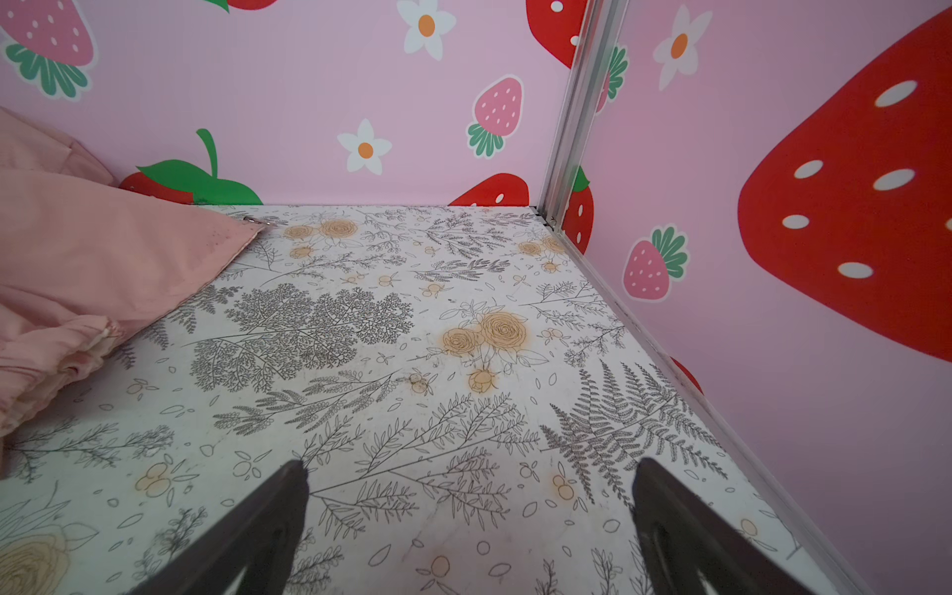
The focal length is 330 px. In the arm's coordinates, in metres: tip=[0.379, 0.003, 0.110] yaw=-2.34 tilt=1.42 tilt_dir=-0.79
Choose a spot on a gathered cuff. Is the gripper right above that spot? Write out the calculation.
Gathered cuff: pixel (77, 356)
Going straight down, the gripper lands: below the picture
Gap right in the picture ≈ -0.212 m
Gap up in the picture ≈ 0.087 m
Picture right, in the arm's axes = (cos(yaw), sin(yaw)) = (cos(-2.34), sin(-2.34)) = (-0.696, -0.718)
Picture up, in the arm's axes = (-sin(yaw), cos(yaw)) = (0.718, -0.696)
Move = gap right * picture right + gap up * picture up = -0.212 * (-0.696, -0.718) + 0.087 * (0.718, -0.696) = (0.210, 0.092) m
New position = tip + move = (0.379, 0.003) + (0.210, 0.092) = (0.589, 0.095) m
Distance to move = sqrt(0.210^2 + 0.092^2) = 0.229 m
Lined up (within 0.02 m)? 0.229 >= 0.02, so no
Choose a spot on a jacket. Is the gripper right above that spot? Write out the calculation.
Jacket: pixel (92, 256)
Going straight down, the gripper lands: below the picture
Gap right in the picture ≈ -0.286 m
Gap up in the picture ≈ 0.181 m
Picture right, in the arm's axes = (cos(yaw), sin(yaw)) = (cos(-2.34), sin(-2.34)) = (-0.696, -0.718)
Picture up, in the arm's axes = (-sin(yaw), cos(yaw)) = (0.718, -0.696)
Move = gap right * picture right + gap up * picture up = -0.286 * (-0.696, -0.718) + 0.181 * (0.718, -0.696) = (0.329, 0.079) m
New position = tip + move = (0.379, 0.003) + (0.329, 0.079) = (0.708, 0.082) m
Distance to move = sqrt(0.329^2 + 0.079^2) = 0.338 m
Lined up (within 0.02 m)? 0.338 >= 0.02, so no
